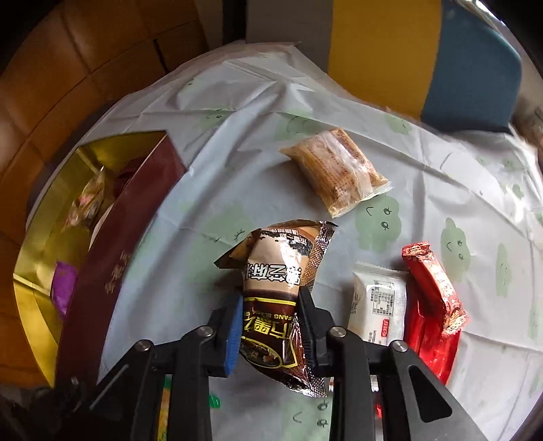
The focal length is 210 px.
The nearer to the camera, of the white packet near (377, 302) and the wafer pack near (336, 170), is the white packet.
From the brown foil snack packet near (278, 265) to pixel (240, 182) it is 11 cm.
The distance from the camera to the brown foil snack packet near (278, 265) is 11 cm.
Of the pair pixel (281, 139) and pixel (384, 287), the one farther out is pixel (281, 139).
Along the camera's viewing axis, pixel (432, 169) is 18 cm out.
